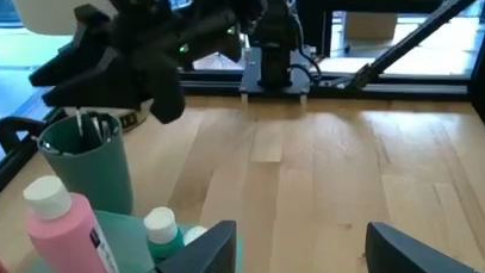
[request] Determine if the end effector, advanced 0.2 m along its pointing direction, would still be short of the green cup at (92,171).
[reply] Yes.
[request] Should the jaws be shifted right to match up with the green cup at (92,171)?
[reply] No.
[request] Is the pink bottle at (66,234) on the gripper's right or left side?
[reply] That's left.
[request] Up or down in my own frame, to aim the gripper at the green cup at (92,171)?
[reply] You'd move down.
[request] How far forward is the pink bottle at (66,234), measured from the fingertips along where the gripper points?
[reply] Roughly 16.5 cm.
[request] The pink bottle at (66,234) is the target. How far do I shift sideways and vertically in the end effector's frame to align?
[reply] Move 16.4 cm left and 9.2 cm down.
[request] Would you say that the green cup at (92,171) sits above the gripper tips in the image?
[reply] Yes.
